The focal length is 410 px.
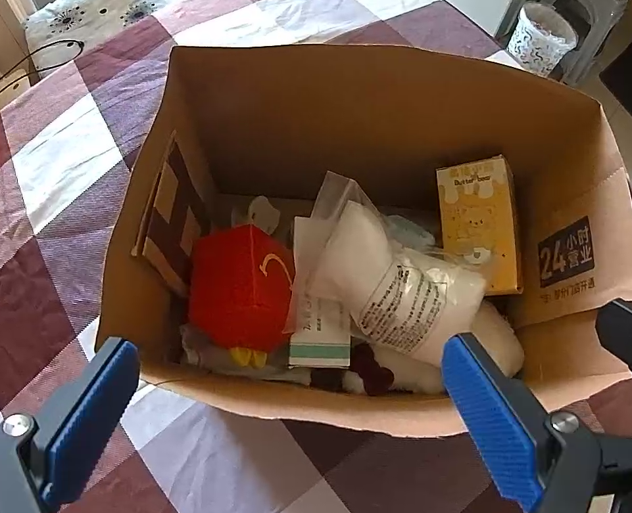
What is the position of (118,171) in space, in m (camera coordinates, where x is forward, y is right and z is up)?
(0.315, -0.171, 0.072)

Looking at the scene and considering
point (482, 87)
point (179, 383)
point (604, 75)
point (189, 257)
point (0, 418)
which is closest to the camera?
point (179, 383)

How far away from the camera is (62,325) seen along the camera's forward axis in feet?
0.896

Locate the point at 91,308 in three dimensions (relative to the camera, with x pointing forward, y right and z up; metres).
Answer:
(0.280, -0.174, -0.043)

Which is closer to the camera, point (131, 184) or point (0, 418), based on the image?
point (131, 184)

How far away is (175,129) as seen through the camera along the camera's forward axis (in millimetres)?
170

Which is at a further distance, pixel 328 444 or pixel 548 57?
pixel 548 57

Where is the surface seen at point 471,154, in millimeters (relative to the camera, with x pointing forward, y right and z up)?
(230, 96, 61)

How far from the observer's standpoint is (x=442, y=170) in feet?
0.765

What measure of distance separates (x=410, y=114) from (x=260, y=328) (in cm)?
13.4

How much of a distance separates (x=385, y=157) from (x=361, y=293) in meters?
0.090

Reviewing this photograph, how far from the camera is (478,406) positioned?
0.090 m

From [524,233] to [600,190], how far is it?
0.080 metres

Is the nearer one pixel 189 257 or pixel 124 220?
pixel 124 220

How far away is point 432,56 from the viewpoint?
0.165m

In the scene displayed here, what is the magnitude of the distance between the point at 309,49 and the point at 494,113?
0.345 feet

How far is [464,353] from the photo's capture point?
0.331 ft

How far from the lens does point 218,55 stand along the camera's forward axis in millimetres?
163

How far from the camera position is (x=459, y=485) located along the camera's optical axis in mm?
259

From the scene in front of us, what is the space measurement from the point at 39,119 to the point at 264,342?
13.35 inches

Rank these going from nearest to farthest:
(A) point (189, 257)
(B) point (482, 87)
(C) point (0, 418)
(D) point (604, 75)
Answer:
(B) point (482, 87), (A) point (189, 257), (C) point (0, 418), (D) point (604, 75)

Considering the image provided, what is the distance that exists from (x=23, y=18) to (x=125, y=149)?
3.071 ft

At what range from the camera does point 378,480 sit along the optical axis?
0.259 meters
